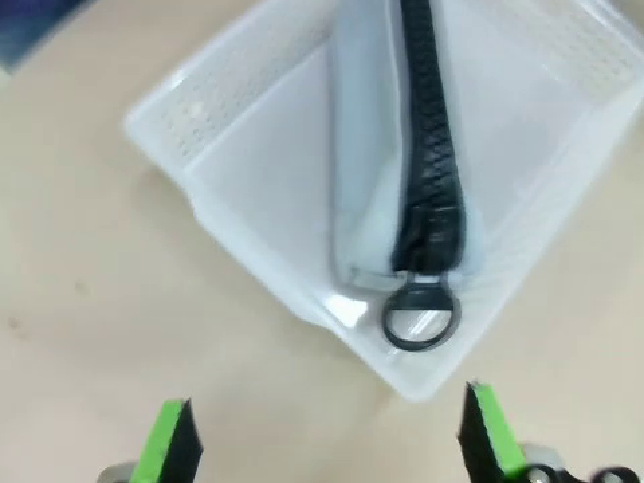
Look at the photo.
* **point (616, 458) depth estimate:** 29.7 centimeters.
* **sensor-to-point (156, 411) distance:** 28.7 centimeters.
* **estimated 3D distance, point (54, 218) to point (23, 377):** 11.7 centimeters.
